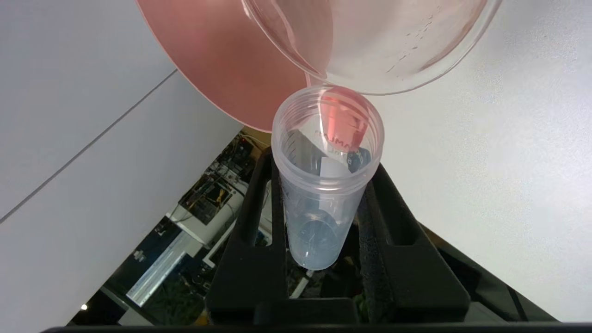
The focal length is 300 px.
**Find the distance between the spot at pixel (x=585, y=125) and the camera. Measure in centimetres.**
17.3 cm

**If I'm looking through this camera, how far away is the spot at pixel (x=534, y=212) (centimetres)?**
24.8 cm

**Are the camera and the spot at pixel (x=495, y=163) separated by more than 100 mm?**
yes

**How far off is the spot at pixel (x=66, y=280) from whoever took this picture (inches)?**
18.8 in

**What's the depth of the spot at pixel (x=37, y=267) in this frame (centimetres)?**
39.4 cm

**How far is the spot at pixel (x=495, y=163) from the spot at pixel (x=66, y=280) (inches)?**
24.0 in

